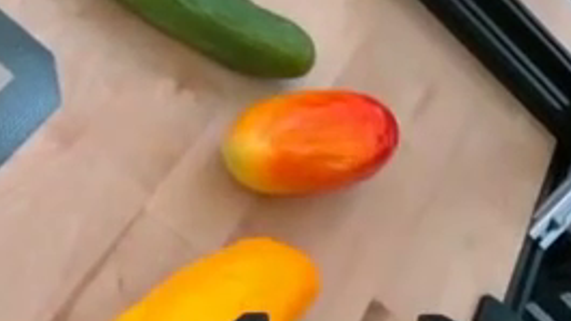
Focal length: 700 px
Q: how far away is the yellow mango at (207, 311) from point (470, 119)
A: 31.1 centimetres
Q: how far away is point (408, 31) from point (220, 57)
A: 18.7 centimetres
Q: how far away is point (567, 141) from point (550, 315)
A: 21.2 centimetres
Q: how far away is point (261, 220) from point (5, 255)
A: 14.2 centimetres
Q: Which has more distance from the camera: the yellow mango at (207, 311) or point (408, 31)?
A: point (408, 31)
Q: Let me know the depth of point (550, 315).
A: 70.4 centimetres
